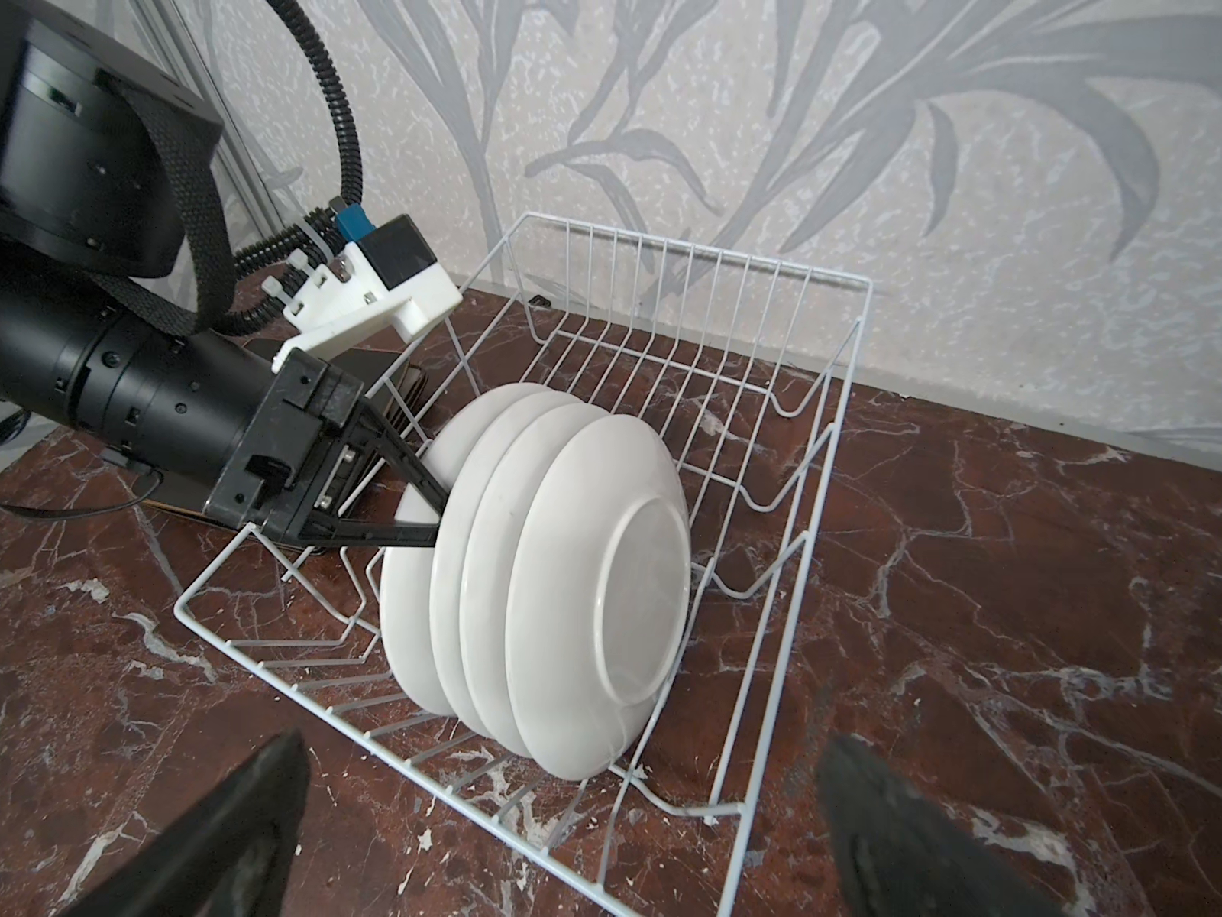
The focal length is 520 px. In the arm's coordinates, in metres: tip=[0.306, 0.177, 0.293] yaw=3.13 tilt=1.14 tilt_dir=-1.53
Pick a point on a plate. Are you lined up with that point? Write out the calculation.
Plate: at (601, 565)
Going straight down, the gripper lands at: (594, 859)
Gap right in the picture ≈ 0.013 m
Gap up in the picture ≈ 0.107 m
Picture right, in the arm's axes = (cos(yaw), sin(yaw)) = (cos(3.13), sin(3.13)) = (-1.000, 0.012)
Picture up, in the arm's axes = (-sin(yaw), cos(yaw)) = (-0.012, -1.000)
Move = gap right × picture right + gap up × picture up = 0.013 × (-1.000, 0.012) + 0.107 × (-0.012, -1.000) = (-0.014, -0.107) m
Goal = tip + move = (0.306, 0.177) + (-0.014, -0.107) = (0.292, 0.070) m
Distance to move = √((-0.014)² + (-0.107)²) = 0.108 m
Lined up (within 0.02 m)? 0.108 ≥ 0.02, so no
